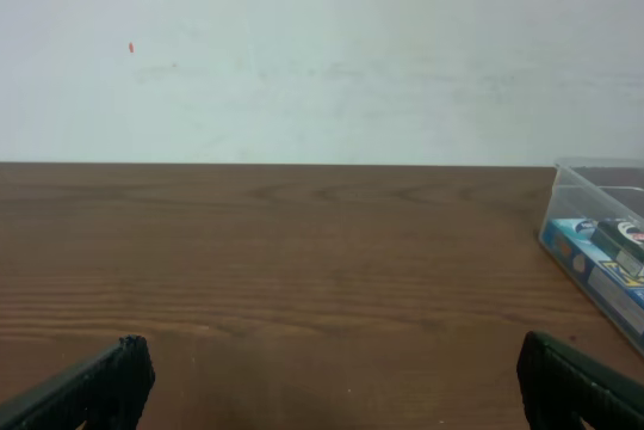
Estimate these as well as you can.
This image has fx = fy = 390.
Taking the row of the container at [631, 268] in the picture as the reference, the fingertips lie below it.
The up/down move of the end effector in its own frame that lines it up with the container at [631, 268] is 12.4 cm down.
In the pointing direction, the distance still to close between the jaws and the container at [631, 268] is 22.3 cm.
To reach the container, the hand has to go right.
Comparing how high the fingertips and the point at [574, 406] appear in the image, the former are higher.
